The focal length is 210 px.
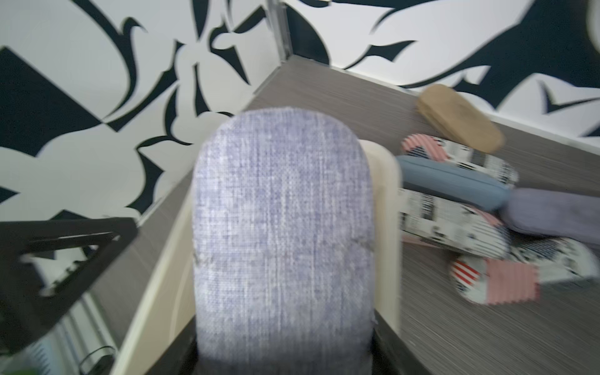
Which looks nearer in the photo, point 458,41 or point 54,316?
point 54,316

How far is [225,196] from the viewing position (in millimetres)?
63

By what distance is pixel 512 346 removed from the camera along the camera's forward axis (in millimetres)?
267

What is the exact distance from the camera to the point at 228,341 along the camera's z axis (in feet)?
0.205

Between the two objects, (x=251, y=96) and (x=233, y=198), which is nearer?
(x=233, y=198)

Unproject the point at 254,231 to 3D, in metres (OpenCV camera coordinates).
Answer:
(-0.010, 0.012, 0.063)

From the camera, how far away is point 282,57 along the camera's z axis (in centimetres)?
61.4

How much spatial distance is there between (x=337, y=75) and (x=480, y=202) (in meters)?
0.400

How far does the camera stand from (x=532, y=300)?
0.922 ft

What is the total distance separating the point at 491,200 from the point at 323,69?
17.63 inches

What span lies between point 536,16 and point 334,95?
32.2 cm

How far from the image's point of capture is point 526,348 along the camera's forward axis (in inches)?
10.35

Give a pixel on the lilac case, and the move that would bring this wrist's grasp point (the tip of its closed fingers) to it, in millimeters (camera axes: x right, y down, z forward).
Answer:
[282,227], offset (-3, -40, -32)

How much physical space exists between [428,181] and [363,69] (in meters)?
0.340

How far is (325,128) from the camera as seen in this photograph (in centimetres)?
6.7

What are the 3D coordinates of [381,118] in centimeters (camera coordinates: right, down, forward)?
(19.9, -14.3, 45.3)

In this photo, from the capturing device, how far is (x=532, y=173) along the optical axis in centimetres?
34.7

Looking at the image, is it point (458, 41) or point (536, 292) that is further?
point (458, 41)
